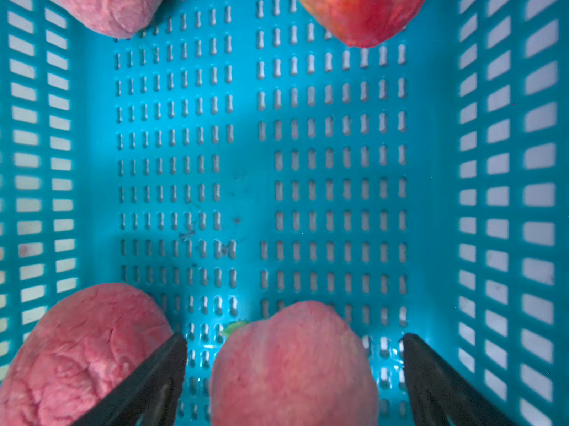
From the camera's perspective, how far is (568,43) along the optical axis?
62mm

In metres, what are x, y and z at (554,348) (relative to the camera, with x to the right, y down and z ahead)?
(0.077, 0.036, 0.066)

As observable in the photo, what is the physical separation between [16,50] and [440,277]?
228mm

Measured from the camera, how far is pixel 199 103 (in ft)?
0.456

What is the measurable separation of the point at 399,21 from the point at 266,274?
0.123m

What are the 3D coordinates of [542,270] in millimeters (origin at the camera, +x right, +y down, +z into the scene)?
(77, 16, 69)

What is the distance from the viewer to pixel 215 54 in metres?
0.134

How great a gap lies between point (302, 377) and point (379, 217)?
7.5cm

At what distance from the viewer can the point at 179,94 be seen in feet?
0.457

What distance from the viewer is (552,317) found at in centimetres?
6.7

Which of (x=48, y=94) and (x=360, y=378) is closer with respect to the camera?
(x=360, y=378)

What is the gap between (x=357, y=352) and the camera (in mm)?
95

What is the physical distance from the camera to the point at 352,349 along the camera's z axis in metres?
0.094

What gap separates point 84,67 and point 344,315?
200mm

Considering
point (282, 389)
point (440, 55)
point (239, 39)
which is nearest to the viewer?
point (282, 389)

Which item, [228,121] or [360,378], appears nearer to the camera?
[360,378]

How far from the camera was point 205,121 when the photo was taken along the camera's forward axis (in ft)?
0.448

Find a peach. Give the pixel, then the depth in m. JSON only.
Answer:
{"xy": [294, 368], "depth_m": 0.082}
